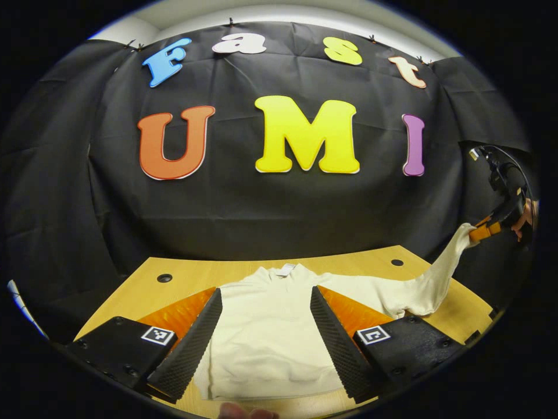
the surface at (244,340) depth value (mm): 262
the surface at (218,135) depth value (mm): 553
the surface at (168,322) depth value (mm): 75
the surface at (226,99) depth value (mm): 528
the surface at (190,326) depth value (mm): 77
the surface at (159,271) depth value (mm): 507
